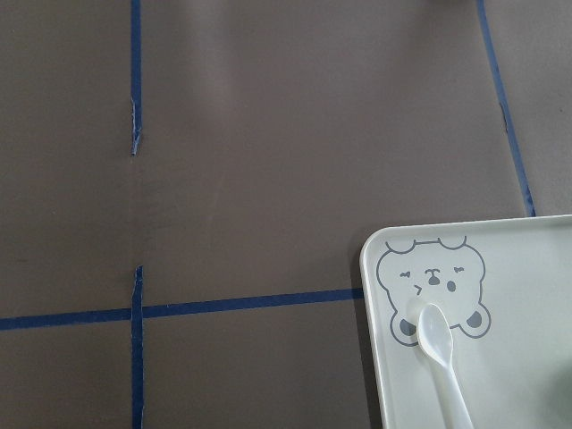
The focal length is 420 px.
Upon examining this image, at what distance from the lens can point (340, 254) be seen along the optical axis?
39.6 cm

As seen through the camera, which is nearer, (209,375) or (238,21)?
(209,375)

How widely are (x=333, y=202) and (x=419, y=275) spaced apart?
0.355 ft

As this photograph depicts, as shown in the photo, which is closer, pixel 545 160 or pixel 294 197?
pixel 294 197

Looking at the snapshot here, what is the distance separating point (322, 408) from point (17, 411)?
0.808 ft

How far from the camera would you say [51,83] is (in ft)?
1.307

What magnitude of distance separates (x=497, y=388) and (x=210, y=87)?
1.311 feet

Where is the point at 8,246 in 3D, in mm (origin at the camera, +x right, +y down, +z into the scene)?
(-239, 25, 356)

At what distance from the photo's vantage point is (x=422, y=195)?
1.392 feet

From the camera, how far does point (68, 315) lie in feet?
1.146

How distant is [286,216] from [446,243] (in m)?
0.162

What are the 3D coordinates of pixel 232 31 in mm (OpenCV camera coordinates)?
(-57, -197, 441)

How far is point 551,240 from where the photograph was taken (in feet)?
1.413

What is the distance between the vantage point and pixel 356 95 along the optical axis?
443mm

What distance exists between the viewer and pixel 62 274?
1.170 feet

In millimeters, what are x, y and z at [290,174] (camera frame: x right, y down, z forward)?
(4, -42, 410)

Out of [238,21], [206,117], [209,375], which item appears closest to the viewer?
[209,375]

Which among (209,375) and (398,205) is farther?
(398,205)

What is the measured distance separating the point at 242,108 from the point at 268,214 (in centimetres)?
11.4

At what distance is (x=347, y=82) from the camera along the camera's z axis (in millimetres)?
445

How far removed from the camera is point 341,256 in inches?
15.57

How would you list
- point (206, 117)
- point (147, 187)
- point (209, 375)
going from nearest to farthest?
point (209, 375), point (147, 187), point (206, 117)

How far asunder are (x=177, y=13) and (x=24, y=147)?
203mm
